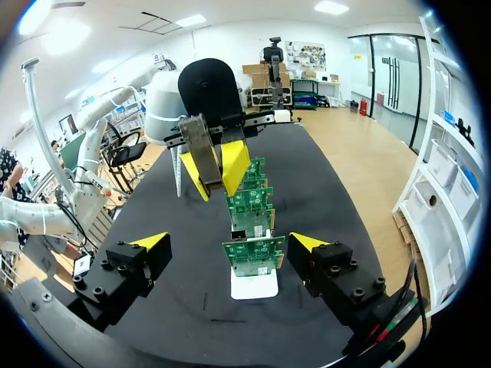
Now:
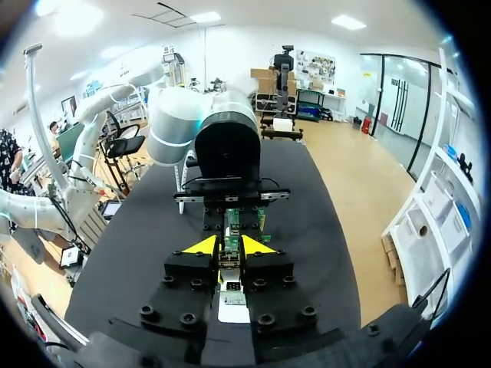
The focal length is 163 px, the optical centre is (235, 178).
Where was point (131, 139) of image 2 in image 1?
[133, 147]
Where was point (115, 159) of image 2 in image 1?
[119, 167]
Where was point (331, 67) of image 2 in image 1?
[321, 54]
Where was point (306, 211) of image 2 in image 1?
[310, 181]
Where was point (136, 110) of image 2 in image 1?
[134, 120]
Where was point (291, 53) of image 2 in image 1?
[279, 44]
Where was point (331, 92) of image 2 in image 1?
[325, 79]
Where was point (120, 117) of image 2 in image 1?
[120, 129]
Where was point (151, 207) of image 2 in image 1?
[157, 196]
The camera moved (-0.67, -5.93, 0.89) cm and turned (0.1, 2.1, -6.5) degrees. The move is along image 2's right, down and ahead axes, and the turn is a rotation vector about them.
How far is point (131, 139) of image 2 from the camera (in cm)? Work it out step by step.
Same point in image 1: (133, 147)
Lens distortion: too large to triangulate
Depth by eye ~ 163.1 cm
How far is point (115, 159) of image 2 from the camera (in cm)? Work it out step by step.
Same point in image 1: (119, 167)
Lens distortion: too large to triangulate
Depth by eye ~ 136.3 cm
